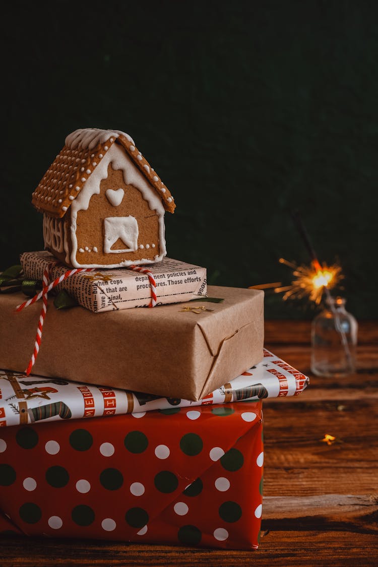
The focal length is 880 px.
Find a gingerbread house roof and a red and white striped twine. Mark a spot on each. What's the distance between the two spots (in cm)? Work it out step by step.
Gingerbread house roof: at (85, 166), depth: about 55.6 cm
Red and white striped twine: at (54, 285), depth: about 56.1 cm
Gap across the image: about 7.8 cm
Depth gap = 56.1 - 55.6 = 0.5 cm
Distance = sqrt(gap across the image^2 + depth gap^2) = sqrt(7.8^2 + 0.5^2) = 7.8 cm
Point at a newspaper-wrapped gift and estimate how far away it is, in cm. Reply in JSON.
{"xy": [122, 282], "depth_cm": 54.6}
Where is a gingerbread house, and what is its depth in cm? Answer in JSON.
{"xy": [103, 203], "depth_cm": 57.2}
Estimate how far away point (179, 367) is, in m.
0.527
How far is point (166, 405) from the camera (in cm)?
54.0
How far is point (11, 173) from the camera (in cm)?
116.8
